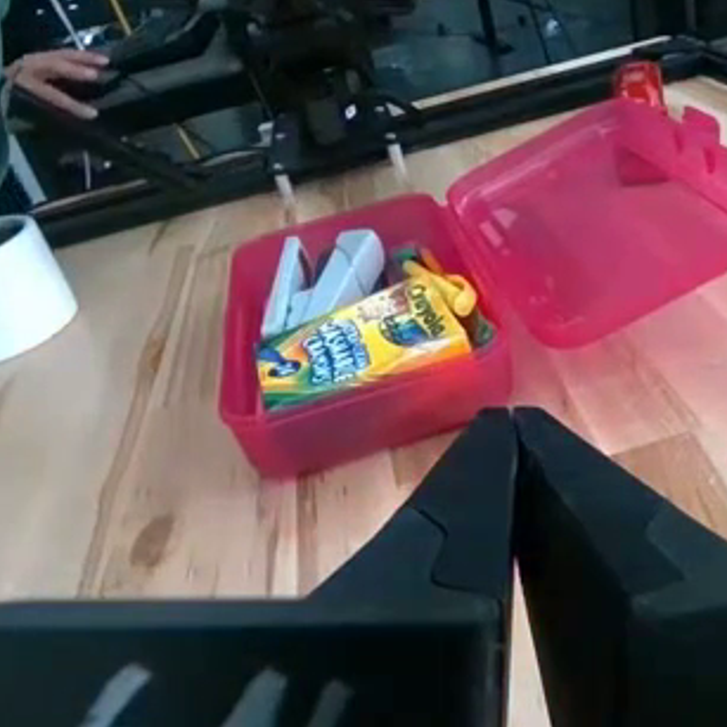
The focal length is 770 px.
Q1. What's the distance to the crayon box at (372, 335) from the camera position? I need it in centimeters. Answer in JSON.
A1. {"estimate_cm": 35.2}

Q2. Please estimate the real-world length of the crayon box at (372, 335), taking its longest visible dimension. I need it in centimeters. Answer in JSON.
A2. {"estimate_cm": 9.2}

